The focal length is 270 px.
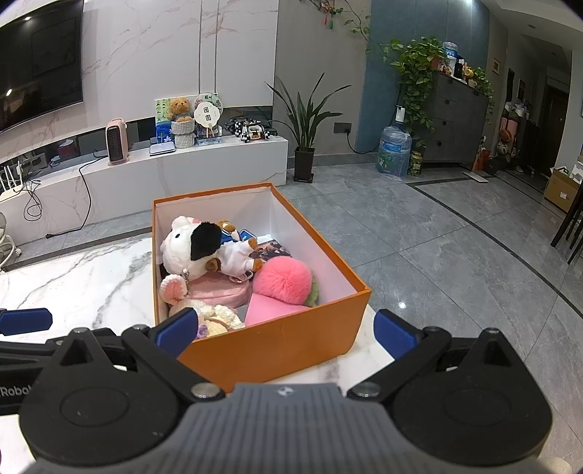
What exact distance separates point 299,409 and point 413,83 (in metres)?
2.495

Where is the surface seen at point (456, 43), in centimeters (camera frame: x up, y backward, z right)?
(211.7, -200.9, 179.1)

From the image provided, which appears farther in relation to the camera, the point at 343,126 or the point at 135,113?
the point at 343,126

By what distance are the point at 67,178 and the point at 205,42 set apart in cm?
111.2

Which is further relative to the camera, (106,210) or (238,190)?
(106,210)

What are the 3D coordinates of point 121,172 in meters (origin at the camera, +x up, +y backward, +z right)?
(0.351, -1.241, -0.903)

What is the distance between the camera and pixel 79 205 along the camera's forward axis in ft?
3.896

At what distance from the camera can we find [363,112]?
2060 millimetres

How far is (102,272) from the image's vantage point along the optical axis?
1.395ft

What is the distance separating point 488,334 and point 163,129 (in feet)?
5.731

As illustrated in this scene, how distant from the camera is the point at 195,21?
1.176 metres

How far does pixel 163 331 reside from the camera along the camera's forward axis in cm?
9.6

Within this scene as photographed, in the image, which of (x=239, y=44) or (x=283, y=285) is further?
(x=239, y=44)

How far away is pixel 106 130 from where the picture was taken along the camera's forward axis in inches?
43.26

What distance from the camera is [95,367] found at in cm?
5.4

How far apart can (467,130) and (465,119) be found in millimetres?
132

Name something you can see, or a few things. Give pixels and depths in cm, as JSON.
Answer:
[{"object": "pink pouch", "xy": [219, 292], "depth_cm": 36.0}, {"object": "pink pompom", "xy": [284, 279], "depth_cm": 36.2}, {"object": "white plush dog", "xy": [197, 252], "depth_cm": 32.3}]

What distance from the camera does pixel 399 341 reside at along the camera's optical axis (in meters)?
0.102
